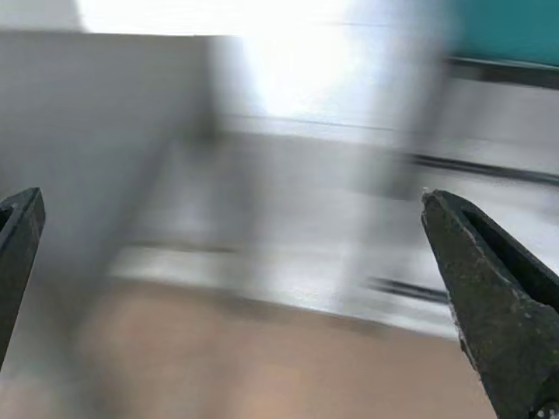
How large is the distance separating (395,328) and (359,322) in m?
0.064

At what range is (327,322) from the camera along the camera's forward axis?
37.85 inches

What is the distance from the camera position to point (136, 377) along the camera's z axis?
0.866 metres

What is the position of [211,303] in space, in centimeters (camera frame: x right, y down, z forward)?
(-13.8, 18.7, 98.1)

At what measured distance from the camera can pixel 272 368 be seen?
0.890 m

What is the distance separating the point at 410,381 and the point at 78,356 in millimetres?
690

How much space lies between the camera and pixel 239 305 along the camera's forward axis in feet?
3.220

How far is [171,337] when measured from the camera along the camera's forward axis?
92.4 centimetres

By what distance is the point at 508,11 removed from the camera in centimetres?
50.7

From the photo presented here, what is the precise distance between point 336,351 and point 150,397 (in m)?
0.341

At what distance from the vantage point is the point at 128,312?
960 millimetres

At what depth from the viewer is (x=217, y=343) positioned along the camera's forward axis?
3.024 feet

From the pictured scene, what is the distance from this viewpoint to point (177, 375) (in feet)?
2.864

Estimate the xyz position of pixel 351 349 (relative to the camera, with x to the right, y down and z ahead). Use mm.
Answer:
(124, 252, 924)

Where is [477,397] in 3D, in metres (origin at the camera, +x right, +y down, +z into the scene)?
(0.318, 0.309, 0.874)
